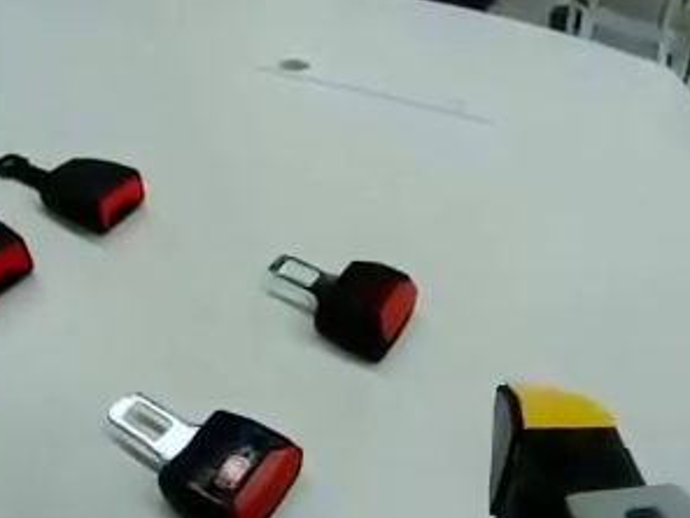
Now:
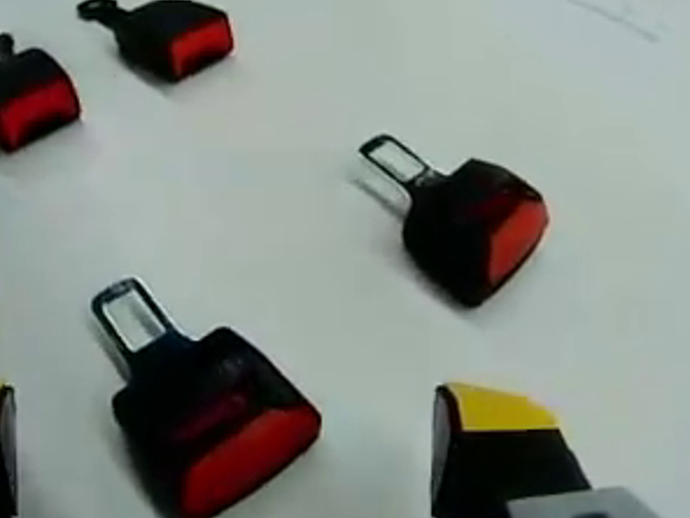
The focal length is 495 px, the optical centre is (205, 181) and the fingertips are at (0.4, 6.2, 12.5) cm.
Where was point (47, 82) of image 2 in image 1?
[4, 244]
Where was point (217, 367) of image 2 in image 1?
[229, 434]
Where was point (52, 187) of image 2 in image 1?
[27, 332]
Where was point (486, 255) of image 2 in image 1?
[378, 324]
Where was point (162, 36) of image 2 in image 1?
[88, 194]
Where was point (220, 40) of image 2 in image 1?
[135, 193]
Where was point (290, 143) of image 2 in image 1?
[211, 271]
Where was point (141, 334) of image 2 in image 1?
[156, 430]
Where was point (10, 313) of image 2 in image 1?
[37, 435]
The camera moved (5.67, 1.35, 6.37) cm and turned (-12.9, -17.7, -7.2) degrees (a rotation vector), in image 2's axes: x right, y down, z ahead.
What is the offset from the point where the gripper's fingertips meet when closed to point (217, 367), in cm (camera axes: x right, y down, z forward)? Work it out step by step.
In image 1: (229, 434)
Lens distortion: large, but it mostly cancels out here
Corrected for the turn = (229, 434) rotated by (12.9, 17.7, 7.2) degrees = (356, 325)
Disparity in x = 356 - 217 = 139 px
Pixels from centre = 356 - 205 = 151 px
Depth = (focal length · move right - pixels from centre · move ahead) / disparity = (495 · 5.67 - 151 · 6.37) / 139 = (2806.65 - 961.87) / 139 = 1844.78 / 139 = 13.3 cm
Right of the camera ≈ 0.3 cm
Down from the camera ≈ 5.3 cm
From the fingertips = (right, down, depth) - fingertips = (0.3, 5.3, 13.3) - (0.4, 6.2, 12.5) = (-0.1, -0.9, 0.8) cm
Between the fingers? maybe
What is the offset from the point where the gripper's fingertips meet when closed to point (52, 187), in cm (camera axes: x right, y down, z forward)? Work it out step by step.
In image 1: (27, 332)
Lens distortion: too large to triangulate
Estimated depth ≈ 24.3 cm
Right of the camera ≈ -7.8 cm
Down from the camera ≈ 0.3 cm
From the fingertips = (right, down, depth) - fingertips = (-7.8, 0.3, 24.3) - (0.4, 6.2, 12.5) = (-8.2, -5.9, 11.8) cm
Between the fingers? no
